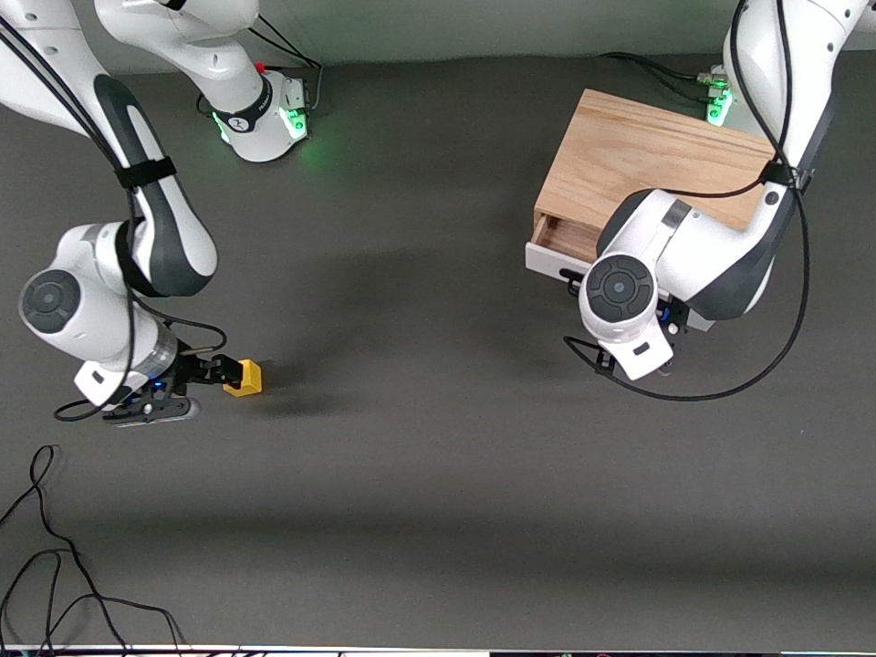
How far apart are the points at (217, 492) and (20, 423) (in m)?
0.41
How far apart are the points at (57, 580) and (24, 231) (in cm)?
71.7
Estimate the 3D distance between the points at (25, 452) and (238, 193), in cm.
61.7
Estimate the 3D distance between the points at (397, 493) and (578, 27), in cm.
102.4
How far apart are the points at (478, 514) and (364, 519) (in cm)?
19.3
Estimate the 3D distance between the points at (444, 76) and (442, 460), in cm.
83.5
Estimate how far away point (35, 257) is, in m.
1.22
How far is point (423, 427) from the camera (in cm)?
105.6
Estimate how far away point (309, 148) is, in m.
1.28
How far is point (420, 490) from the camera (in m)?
1.02
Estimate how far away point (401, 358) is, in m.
1.10
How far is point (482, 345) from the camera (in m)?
1.11
